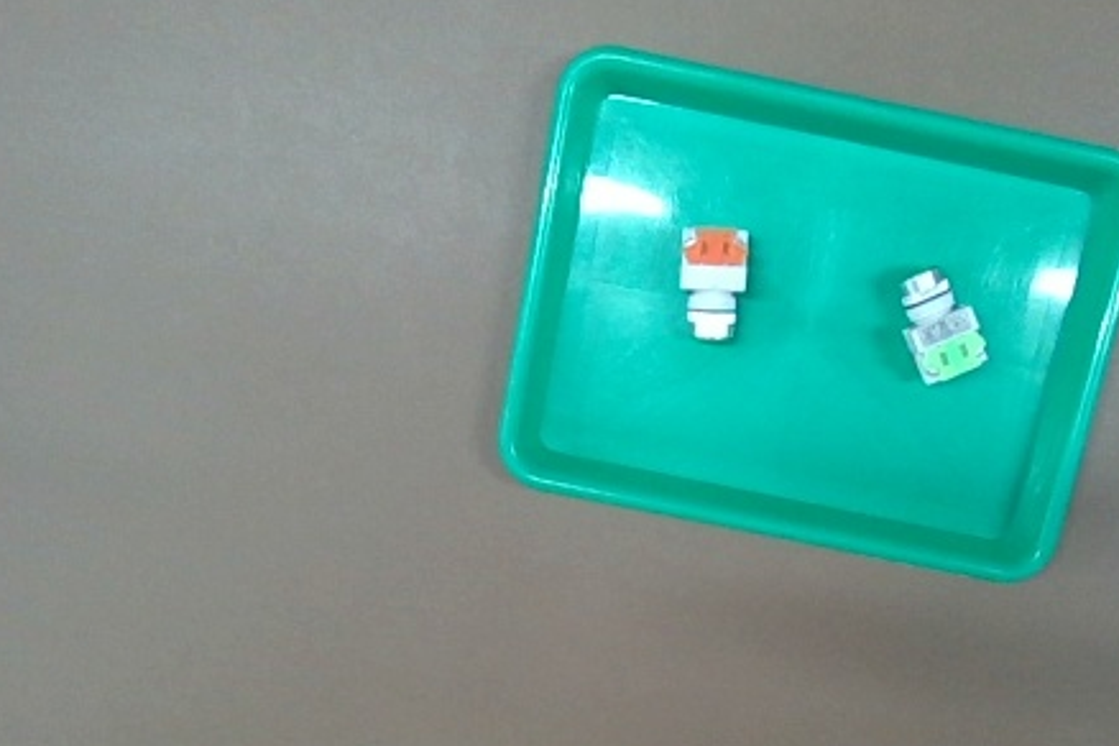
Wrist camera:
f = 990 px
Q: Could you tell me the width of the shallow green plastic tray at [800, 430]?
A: Approximately 33.4 centimetres
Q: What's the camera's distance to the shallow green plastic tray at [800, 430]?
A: Approximately 60.5 centimetres
